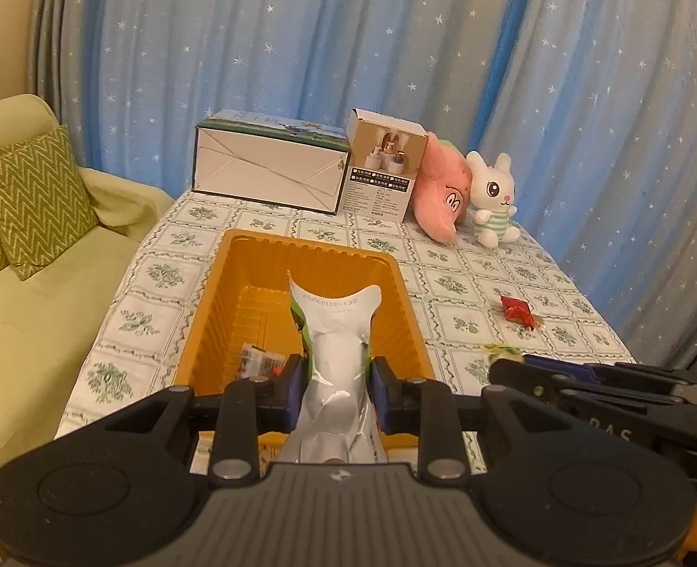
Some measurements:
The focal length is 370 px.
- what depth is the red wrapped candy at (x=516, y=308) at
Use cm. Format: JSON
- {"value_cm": 50.7}
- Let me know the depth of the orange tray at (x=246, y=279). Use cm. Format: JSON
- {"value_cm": 43.9}
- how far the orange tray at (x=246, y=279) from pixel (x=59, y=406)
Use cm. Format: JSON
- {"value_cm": 60.7}
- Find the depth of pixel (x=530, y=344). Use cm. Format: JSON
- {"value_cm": 48.8}
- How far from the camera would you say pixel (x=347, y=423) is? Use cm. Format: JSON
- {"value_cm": 12.8}
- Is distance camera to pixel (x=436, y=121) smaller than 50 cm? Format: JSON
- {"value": false}
